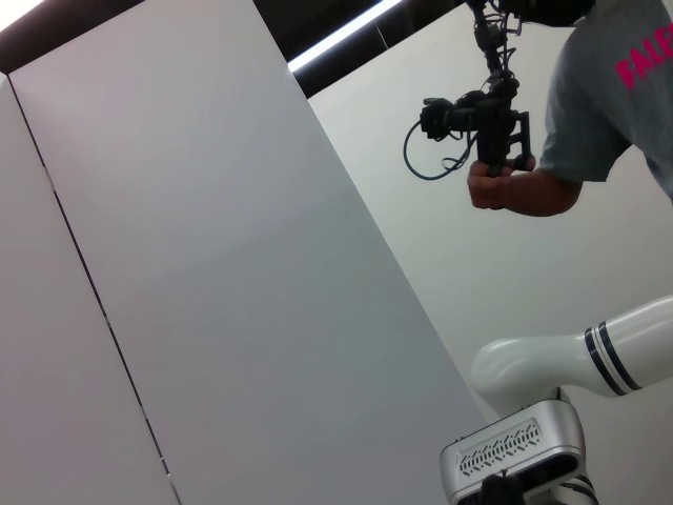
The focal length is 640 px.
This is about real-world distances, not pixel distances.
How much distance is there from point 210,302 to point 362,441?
0.28 meters

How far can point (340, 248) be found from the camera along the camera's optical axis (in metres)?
0.89

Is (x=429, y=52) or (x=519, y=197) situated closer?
(x=519, y=197)

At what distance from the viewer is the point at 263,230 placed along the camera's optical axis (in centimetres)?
91.4

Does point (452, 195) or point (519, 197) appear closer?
point (519, 197)

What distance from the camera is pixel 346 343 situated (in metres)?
0.87

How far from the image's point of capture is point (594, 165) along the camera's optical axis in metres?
0.97

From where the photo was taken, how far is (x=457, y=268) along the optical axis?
6.299 ft

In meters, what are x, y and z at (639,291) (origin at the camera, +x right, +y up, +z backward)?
(0.869, -0.103, -1.810)

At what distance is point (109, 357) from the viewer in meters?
0.89

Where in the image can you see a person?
(599, 117)

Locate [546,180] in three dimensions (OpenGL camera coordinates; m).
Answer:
(0.340, 0.117, -1.009)

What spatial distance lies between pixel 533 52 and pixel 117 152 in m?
1.54

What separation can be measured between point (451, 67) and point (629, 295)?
2.913ft

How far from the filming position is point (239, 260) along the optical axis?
35.91 inches

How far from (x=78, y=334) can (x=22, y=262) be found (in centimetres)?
11.7

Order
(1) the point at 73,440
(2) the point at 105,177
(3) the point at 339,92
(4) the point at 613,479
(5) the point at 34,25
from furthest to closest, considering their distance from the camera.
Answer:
1. (5) the point at 34,25
2. (3) the point at 339,92
3. (4) the point at 613,479
4. (2) the point at 105,177
5. (1) the point at 73,440

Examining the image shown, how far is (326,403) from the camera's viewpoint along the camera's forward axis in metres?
0.86
